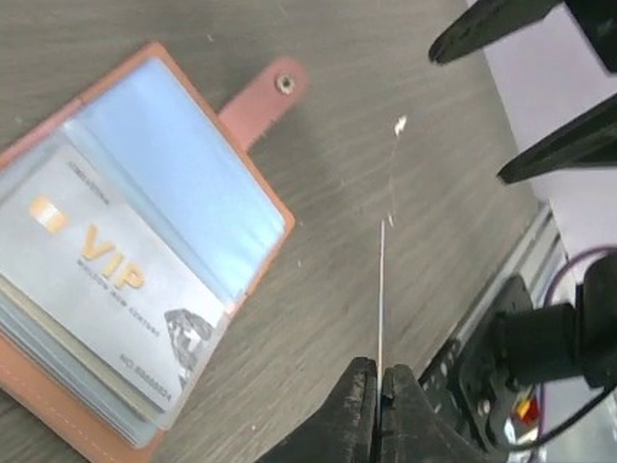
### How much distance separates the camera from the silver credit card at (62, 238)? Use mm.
201

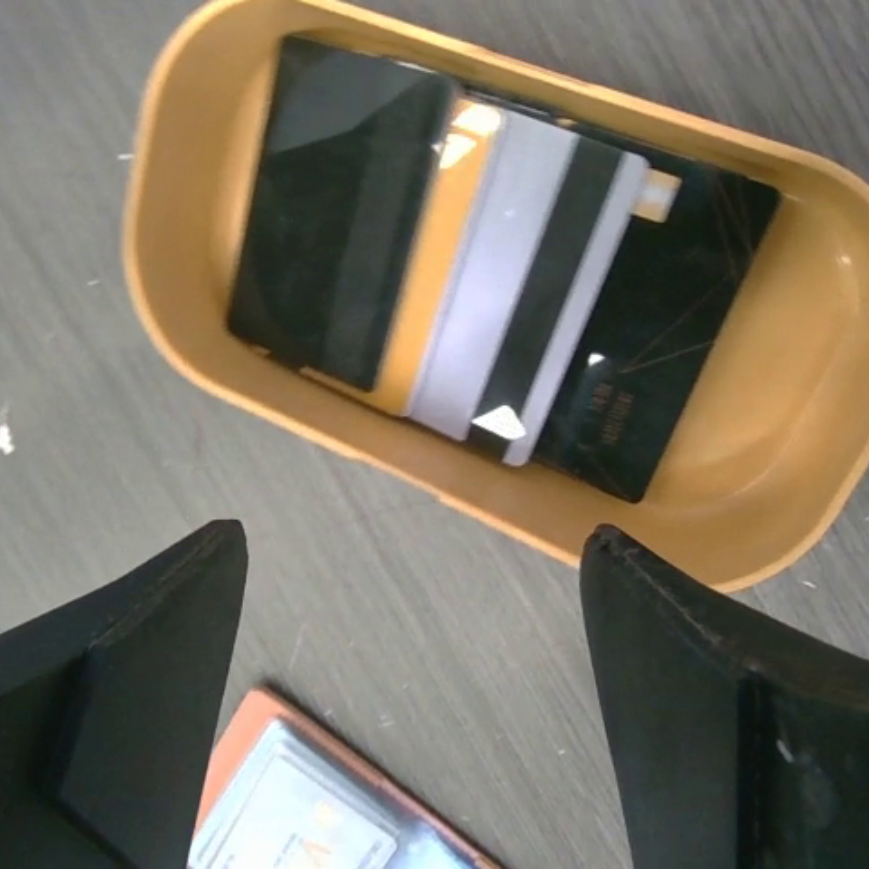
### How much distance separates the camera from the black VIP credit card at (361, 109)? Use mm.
203

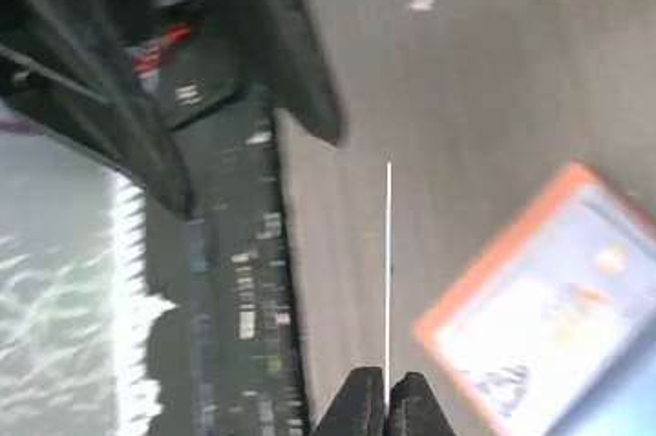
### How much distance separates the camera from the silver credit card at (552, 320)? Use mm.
316

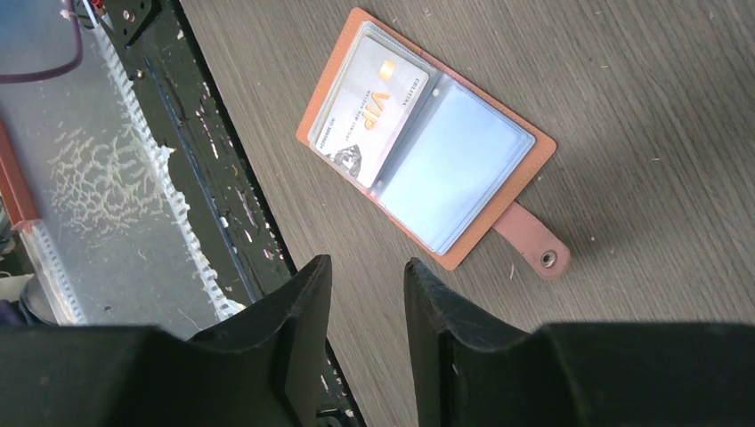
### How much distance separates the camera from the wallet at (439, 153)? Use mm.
242

